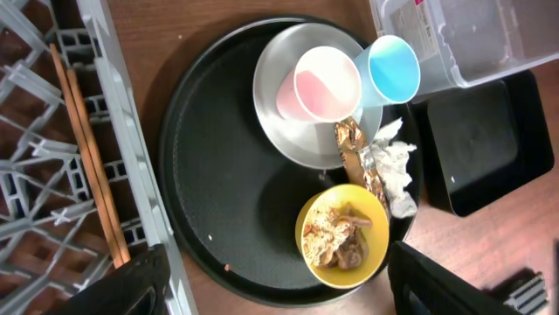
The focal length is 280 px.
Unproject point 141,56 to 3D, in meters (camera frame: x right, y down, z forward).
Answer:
(-0.152, -0.112, 0.311)

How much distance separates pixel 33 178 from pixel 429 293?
13.04 inches

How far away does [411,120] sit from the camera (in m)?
0.42

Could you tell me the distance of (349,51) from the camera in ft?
1.27

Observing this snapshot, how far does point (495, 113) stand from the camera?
0.51 m

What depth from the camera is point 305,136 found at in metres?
0.37

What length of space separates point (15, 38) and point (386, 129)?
1.392 ft

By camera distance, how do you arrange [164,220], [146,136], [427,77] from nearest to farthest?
[164,220] → [146,136] → [427,77]

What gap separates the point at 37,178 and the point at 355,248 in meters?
0.35

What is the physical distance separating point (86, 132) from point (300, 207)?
249 millimetres

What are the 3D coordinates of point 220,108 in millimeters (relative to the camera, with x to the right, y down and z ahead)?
(-70, -58, 337)

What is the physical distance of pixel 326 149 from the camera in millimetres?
381

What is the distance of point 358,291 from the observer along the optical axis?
395 millimetres

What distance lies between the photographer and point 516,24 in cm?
52.2

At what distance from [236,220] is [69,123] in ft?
0.65

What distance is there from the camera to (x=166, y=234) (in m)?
0.25

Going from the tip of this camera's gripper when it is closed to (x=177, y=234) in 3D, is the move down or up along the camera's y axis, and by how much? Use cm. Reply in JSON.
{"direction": "down", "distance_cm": 4.7}

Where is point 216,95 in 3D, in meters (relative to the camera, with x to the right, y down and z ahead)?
(-0.075, -0.074, 0.335)

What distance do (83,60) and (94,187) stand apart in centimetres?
12.9

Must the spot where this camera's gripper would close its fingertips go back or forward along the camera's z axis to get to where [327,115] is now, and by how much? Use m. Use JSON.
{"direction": "forward", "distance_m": 0.198}

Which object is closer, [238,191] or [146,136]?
[146,136]

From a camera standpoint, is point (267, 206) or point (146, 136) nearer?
point (146, 136)

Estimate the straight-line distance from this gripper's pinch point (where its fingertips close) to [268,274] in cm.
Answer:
27.3

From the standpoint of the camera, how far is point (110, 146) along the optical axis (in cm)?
28.7

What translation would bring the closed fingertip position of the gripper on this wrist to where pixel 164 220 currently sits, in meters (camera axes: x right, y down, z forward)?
(-0.103, 0.023, 0.160)

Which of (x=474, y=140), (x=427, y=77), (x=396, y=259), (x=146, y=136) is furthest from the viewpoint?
(x=474, y=140)

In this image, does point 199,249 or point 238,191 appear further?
point 238,191
